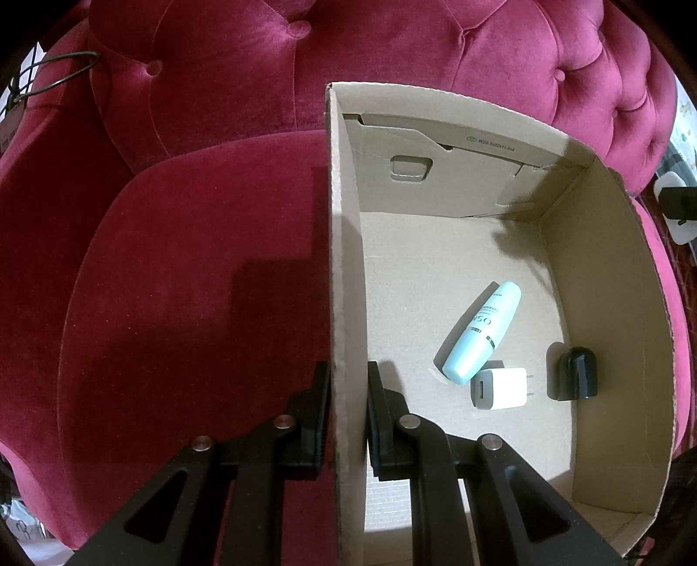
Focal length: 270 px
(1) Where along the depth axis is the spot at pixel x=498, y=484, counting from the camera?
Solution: 4.8 cm
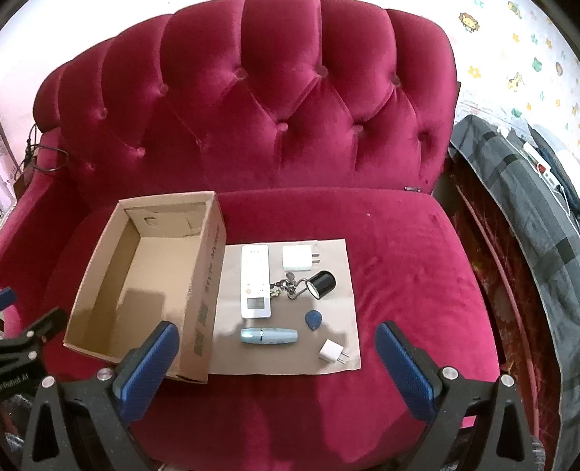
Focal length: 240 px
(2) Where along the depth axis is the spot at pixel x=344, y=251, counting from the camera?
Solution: 44.3 cm
